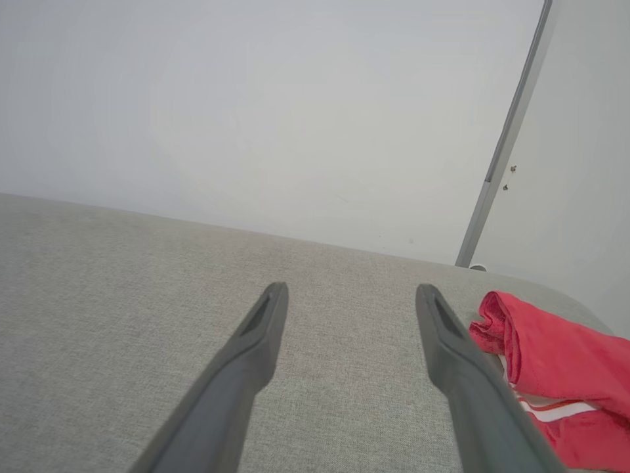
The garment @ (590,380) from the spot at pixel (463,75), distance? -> Somewhere around 0.470 m.
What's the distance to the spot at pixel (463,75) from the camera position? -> About 0.505 m.
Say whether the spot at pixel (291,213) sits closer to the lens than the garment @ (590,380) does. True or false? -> False.
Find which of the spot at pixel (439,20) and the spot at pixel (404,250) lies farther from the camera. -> My answer is the spot at pixel (404,250).
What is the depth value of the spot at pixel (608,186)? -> 0.589 m or so.
